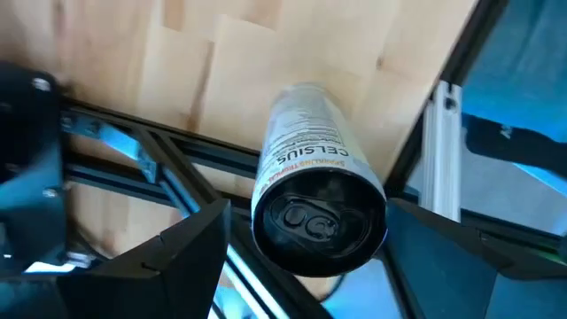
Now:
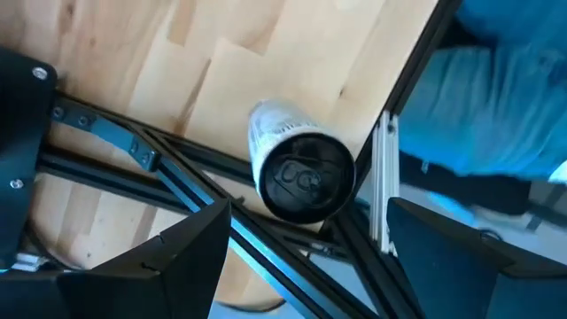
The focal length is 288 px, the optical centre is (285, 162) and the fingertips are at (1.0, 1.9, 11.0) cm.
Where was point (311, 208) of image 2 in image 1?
[326, 257]
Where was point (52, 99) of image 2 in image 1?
[59, 110]
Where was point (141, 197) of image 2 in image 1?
[163, 200]
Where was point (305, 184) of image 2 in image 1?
[316, 231]
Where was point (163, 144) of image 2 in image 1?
[168, 150]
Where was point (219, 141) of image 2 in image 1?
[238, 135]
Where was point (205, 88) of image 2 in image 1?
[214, 75]
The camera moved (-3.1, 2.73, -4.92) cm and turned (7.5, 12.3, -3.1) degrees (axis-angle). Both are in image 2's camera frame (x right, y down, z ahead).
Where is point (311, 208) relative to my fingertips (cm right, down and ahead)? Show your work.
Same point in image 1: (326, 257)
Lens distortion: small
With the camera's turn undone = (326, 257) rotated by (-7.5, -12.3, 3.1) degrees = (258, 301)
Parallax in y = 301 - 208 = 93 px
Pixels from centre = 301 - 162 = 139 px
Depth = (focal length * move down - pixels from centre * move ahead) / parallax = (288 * 2.73 - 139 * (-4.92)) / 93 = (786.24 - (-683.88)) / 93 = 1470.12 / 93 = 15.8 cm
Right of the camera = (x - centre x) * depth / focal length = (311 - 285) * 15.8 / 288 = 1.4 cm
Down from the camera = (y - centre y) * depth / focal length = (208 - 162) * 15.8 / 288 = 2.5 cm
Offset = (right, down, depth) - fingertips = (1.4, 2.5, 15.8) - (1.0, 1.9, 11.0) = (0.4, 0.6, 4.8) cm
Between the fingers? no
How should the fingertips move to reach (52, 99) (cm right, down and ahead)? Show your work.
Same point in image 1: (59, 110)
Lens distortion: small
With the camera's turn undone = (59, 110) rotated by (-7.5, -12.3, 3.1) degrees = (-53, 124)
Parallax in x = -53 - 52 = -105 px
Pixels from centre = -53 - 285 = -338 px
Depth = (focal length * move right - pixels from centre * move ahead) / parallax = (288 * (-3.1) - (-338) * (-4.92)) / (-105) = (-892.8 - 1662.96) / (-105) = -2555.76 / (-105) = 24.3 cm
Right of the camera: about -19.9 cm
Down from the camera: about -5.3 cm
Offset = (right, down, depth) - fingertips = (-19.9, -5.3, 24.3) - (1.0, 1.9, 11.0) = (-20.9, -7.2, 13.3) cm
Between the fingers? no
